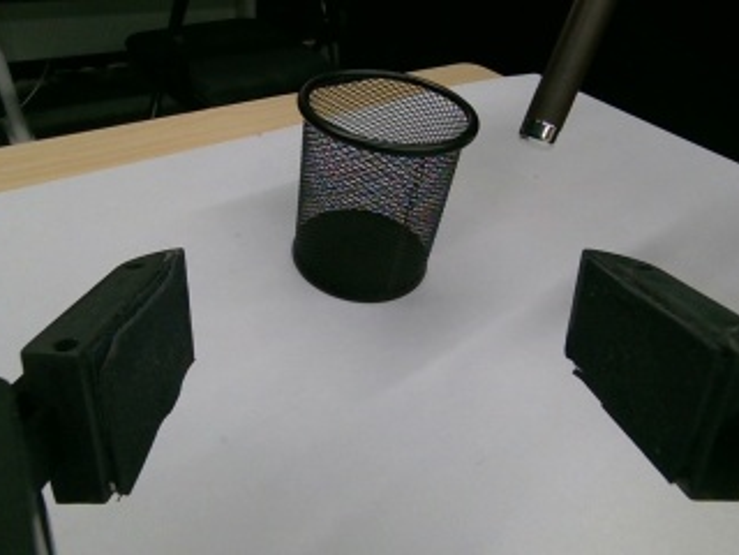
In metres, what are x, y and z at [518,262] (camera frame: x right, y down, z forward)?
(0.097, -0.010, 0.333)

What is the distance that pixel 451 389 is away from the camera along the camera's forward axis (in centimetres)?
24.9

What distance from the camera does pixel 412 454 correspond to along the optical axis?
0.720 feet

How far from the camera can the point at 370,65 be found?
136.1 cm

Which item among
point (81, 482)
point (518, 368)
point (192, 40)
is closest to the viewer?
point (81, 482)

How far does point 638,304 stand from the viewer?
8.5 centimetres

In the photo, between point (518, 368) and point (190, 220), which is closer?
point (518, 368)

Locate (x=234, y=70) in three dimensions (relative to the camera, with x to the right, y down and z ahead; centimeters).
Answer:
(-28.3, -43.2, 103.4)

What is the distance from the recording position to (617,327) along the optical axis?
0.090m

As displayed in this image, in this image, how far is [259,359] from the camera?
0.244 m

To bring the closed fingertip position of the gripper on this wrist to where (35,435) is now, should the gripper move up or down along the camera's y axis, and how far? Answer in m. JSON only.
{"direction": "down", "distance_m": 0.019}

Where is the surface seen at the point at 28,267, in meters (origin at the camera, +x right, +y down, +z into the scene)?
(-0.186, -0.006, 0.264)

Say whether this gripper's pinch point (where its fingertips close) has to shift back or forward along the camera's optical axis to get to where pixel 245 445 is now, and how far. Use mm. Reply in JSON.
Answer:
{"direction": "forward", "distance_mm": 98}

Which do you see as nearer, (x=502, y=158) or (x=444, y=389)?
(x=444, y=389)

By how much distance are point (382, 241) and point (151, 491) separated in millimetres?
152

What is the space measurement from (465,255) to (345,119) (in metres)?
0.117

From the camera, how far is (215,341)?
0.248m

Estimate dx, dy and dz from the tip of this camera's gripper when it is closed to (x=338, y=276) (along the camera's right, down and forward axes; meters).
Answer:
(-0.023, -0.003, 0.165)

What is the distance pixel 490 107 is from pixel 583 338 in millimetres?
468

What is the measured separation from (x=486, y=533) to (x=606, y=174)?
1.157 ft

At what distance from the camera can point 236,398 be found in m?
0.226

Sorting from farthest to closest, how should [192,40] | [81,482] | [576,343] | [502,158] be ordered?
[192,40]
[502,158]
[576,343]
[81,482]

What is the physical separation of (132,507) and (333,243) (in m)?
0.149

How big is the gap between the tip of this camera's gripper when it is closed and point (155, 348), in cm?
5.1

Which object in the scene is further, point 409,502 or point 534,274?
point 534,274

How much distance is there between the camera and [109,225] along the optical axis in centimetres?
29.9

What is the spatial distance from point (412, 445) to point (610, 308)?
150mm
